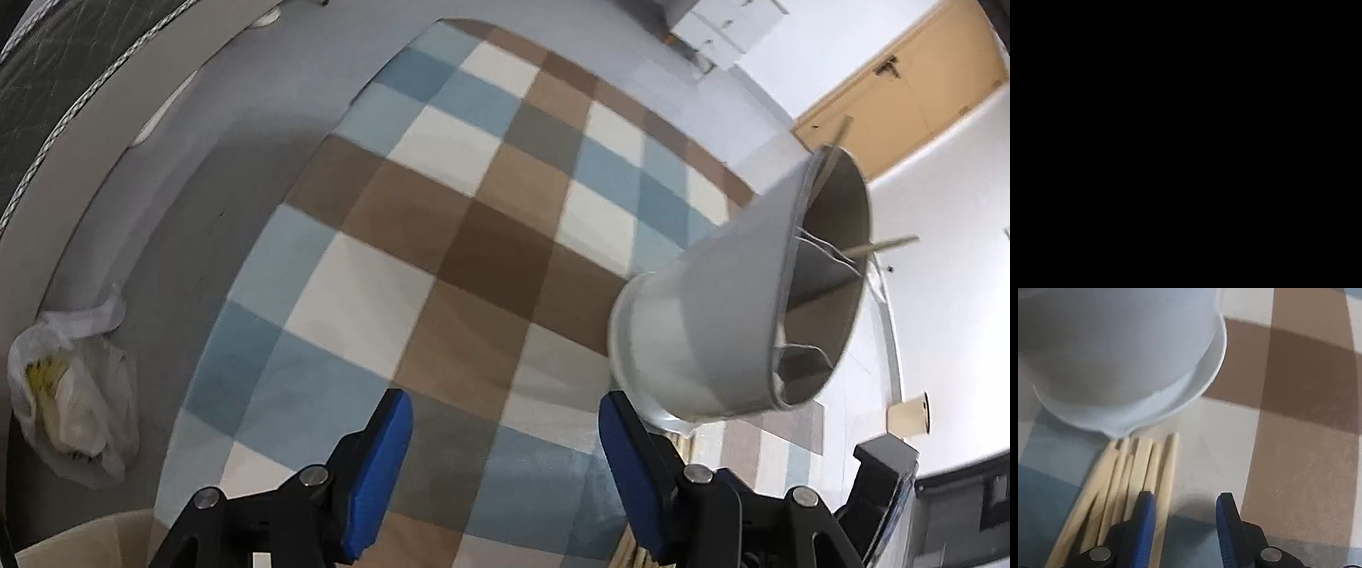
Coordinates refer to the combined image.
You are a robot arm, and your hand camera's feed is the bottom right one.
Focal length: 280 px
The distance from the camera to pixel column 1037, row 466 comes out to 14 centimetres.
Relative to the camera, the checked tablecloth seen at column 1337, row 395 sits at a depth of 15 centimetres.
Looking at the grey divided utensil holder seen at column 1088, row 294 and pixel column 1241, row 456, the camera sits closer to the grey divided utensil holder seen at column 1088, row 294.
Between the checked tablecloth seen at column 1337, row 395 and the grey divided utensil holder seen at column 1088, row 294, the distance is 15 centimetres.
Taking pixel column 1072, row 566 as the reference, pixel column 1118, row 521 is farther away by 6 centimetres.
Pixel column 1061, row 557 lies at a distance from pixel column 1110, row 372 of about 9 centimetres.
In this image, the depth of pixel column 1061, row 557 is roughly 12 centimetres.
In camera coordinates, pixel column 1110, row 372 has a depth of 9 centimetres.
